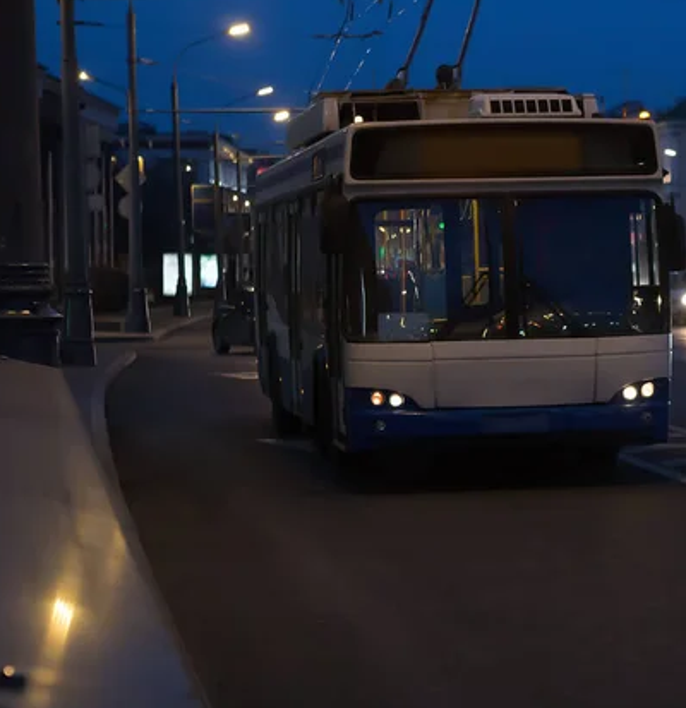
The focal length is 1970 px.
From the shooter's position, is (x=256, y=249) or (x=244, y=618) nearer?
(x=244, y=618)

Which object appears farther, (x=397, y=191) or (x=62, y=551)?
(x=397, y=191)

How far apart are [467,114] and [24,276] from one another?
3.85 m

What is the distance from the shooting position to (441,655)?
8.23 meters

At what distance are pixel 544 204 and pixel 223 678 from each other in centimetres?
748

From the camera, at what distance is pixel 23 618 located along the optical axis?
4.15 meters

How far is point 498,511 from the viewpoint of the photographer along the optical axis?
13.3 metres

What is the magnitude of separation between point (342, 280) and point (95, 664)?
1063cm

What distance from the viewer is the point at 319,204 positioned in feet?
51.0

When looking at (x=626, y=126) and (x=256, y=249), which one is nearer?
(x=626, y=126)

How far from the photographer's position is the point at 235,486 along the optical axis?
1537 centimetres

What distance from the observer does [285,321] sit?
60.5 ft

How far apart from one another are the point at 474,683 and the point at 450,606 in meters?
1.82

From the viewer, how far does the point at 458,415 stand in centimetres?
1436

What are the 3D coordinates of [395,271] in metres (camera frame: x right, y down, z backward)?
(0.38, -0.60, -14.40)

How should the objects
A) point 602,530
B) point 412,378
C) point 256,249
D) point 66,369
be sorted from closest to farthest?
point 602,530
point 412,378
point 256,249
point 66,369

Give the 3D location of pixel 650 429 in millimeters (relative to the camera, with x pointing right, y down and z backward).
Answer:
(2277, 558, -14590)

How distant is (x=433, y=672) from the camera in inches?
310

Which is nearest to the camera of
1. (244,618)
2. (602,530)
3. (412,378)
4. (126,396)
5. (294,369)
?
(244,618)

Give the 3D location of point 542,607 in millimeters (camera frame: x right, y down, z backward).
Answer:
(949, 1205, -9387)

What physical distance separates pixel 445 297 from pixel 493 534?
276 cm

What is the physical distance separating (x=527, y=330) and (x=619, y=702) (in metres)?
7.29

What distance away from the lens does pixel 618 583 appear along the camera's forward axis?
10069mm
